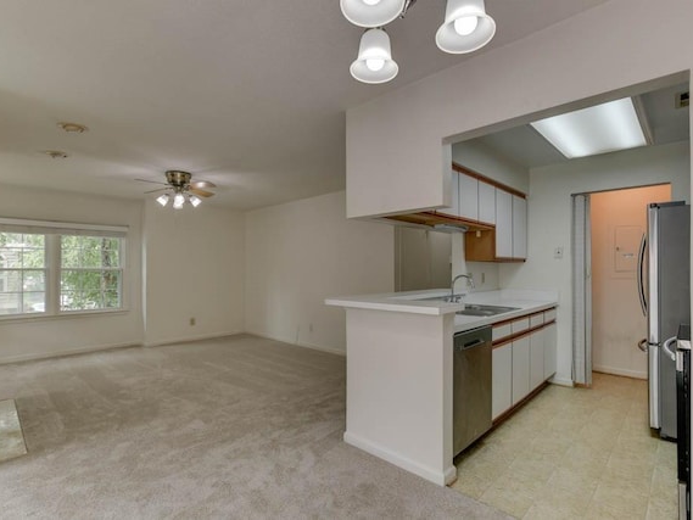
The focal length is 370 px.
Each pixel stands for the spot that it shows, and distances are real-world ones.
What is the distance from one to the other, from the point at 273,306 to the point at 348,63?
5.08 metres

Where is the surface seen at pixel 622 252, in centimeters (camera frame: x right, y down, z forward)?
(311, -8, 427)

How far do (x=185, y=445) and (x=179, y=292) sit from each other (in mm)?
4136

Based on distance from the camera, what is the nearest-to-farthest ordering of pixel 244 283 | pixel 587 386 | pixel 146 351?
1. pixel 587 386
2. pixel 146 351
3. pixel 244 283

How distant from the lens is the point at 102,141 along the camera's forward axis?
10.5 ft

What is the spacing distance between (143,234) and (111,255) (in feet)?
1.84

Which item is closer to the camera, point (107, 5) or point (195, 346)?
point (107, 5)

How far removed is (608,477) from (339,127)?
2.93 metres

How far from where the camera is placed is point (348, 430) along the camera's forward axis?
2.62 meters

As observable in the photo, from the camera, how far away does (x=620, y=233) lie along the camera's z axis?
4.29 m

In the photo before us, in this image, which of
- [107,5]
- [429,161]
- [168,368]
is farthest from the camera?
[168,368]

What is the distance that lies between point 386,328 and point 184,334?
16.5 ft

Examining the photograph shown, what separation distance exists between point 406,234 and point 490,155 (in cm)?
192

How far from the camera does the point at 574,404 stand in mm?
3314

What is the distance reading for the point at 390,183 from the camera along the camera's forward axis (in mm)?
2388

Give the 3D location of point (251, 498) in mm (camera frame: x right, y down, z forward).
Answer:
(-512, 1279, 1983)

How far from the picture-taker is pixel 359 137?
2.58 metres

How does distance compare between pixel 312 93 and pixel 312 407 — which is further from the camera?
pixel 312 407

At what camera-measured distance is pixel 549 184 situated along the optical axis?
13.2ft

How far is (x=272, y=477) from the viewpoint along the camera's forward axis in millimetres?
2174

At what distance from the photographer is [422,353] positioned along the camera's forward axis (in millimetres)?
2216

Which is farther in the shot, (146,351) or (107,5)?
(146,351)

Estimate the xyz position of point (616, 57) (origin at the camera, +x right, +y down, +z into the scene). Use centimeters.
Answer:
(114, -85, 159)
